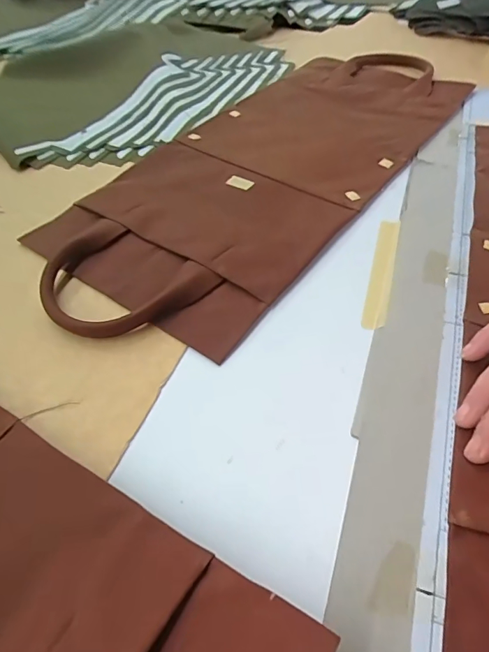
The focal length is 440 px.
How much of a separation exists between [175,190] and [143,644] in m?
0.37

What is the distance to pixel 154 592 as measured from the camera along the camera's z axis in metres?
0.20

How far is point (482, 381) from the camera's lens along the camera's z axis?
264mm

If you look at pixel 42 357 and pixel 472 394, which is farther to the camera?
pixel 42 357

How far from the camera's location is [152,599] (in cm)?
19.5

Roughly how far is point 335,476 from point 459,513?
0.214 feet

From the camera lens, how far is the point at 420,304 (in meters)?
0.34

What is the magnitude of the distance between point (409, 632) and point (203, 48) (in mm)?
818

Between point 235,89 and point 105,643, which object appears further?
point 235,89

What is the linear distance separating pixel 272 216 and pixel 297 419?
0.20m

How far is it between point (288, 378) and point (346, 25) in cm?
75.0

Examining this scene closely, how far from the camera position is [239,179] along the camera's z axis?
0.44 m

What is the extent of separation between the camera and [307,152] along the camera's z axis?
497mm

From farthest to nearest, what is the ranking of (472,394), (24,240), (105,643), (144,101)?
(144,101) → (24,240) → (472,394) → (105,643)

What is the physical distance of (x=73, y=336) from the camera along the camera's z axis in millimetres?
327

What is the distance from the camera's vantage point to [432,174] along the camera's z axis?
1.507 feet

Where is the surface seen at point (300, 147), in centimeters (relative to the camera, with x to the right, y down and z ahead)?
(6.4, -20.4, 50.5)

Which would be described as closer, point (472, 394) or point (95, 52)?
point (472, 394)

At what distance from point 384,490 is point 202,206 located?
0.30 metres

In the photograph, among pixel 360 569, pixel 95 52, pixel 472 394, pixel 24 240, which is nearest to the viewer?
pixel 360 569

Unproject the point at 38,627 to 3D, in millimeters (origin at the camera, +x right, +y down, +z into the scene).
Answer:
(-90, 132, 193)

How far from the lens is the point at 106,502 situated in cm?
23.0

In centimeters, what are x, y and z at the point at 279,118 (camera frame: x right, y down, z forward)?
(4.3, -25.3, 53.8)
